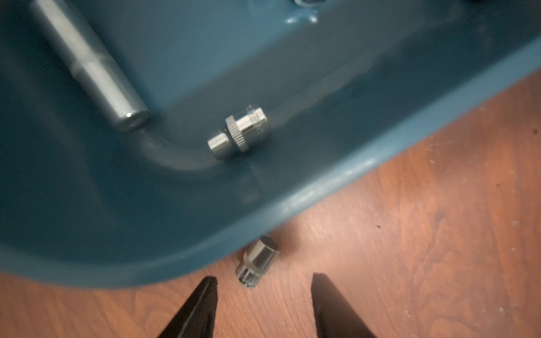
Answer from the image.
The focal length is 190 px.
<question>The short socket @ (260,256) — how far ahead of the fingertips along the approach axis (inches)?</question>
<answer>0.4 in more.</answer>
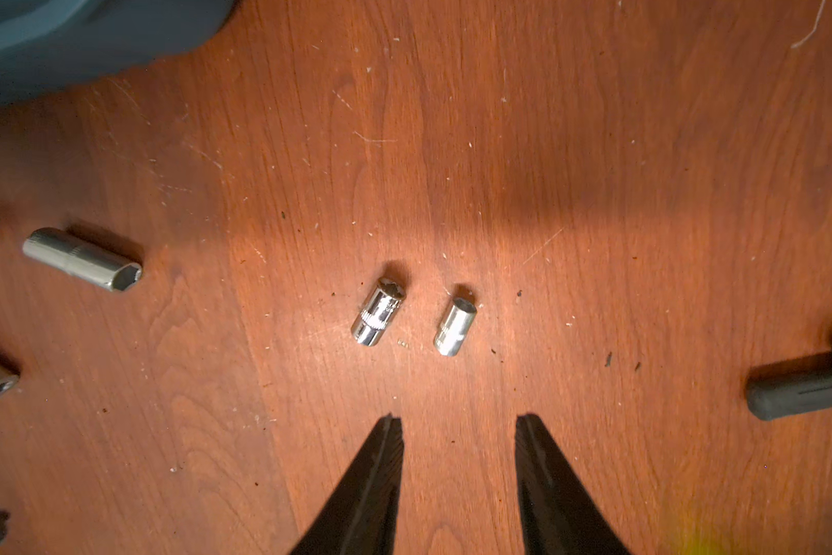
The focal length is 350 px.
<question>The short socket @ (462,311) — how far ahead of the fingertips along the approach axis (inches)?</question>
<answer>2.8 in more.</answer>
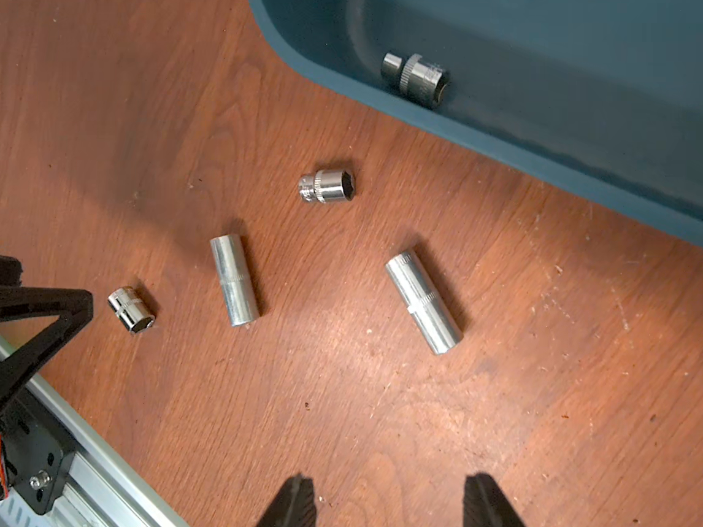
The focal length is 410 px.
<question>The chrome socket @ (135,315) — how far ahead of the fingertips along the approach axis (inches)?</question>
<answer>6.3 in more.</answer>
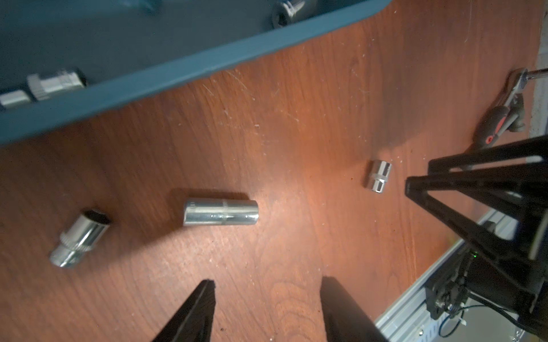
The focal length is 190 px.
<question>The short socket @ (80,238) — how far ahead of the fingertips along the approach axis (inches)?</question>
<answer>0.4 in more.</answer>
